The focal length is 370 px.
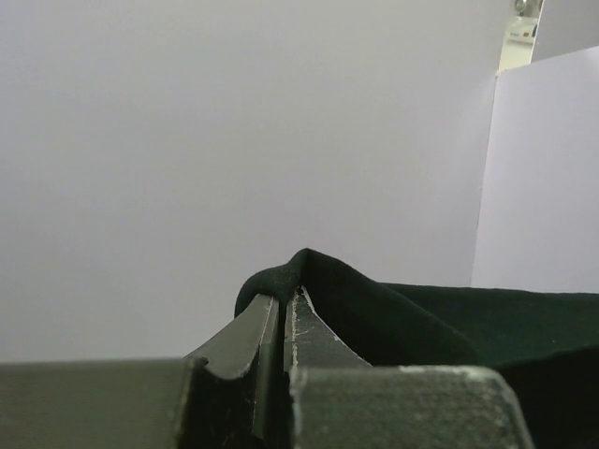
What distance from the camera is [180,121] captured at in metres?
0.583

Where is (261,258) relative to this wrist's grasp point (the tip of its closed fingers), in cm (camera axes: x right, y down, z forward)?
(-7.5, 3.4, 54.1)

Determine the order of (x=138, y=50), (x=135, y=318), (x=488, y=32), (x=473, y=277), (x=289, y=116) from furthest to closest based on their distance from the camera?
(x=473, y=277), (x=488, y=32), (x=289, y=116), (x=135, y=318), (x=138, y=50)

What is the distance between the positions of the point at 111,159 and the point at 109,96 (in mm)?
91

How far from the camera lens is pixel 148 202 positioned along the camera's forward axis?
1.903ft

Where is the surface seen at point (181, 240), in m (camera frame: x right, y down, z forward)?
(-0.210, 0.022, 0.614)

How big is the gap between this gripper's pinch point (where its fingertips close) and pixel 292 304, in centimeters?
3.7

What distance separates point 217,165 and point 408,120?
1.428 ft

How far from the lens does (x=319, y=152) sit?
2.327ft

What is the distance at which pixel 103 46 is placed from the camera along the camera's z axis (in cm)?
51.9

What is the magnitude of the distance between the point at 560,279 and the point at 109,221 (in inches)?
35.98

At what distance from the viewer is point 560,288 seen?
805 mm

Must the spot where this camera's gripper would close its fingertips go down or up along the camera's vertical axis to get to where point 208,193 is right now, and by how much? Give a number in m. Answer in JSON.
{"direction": "up", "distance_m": 0.083}

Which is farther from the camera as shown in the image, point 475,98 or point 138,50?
point 475,98

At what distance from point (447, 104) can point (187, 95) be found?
0.589 m

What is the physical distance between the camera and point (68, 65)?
1.651 feet

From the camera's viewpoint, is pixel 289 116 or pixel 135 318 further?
pixel 289 116

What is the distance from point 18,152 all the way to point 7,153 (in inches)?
0.50

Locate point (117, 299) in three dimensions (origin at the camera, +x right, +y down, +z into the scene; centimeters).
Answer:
(-30.2, 11.6, 58.2)

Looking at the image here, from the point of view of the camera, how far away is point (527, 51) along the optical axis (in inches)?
36.99

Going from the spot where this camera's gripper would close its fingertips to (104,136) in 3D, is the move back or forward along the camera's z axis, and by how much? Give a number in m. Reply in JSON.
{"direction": "forward", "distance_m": 0.389}

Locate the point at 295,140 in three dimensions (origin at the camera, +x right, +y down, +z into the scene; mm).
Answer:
(-19, -162, 682)

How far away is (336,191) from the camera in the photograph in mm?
742

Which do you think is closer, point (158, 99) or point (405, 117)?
point (158, 99)

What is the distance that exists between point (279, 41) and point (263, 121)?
0.464 ft

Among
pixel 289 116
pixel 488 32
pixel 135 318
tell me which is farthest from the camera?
pixel 488 32

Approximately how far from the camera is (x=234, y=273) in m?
0.668
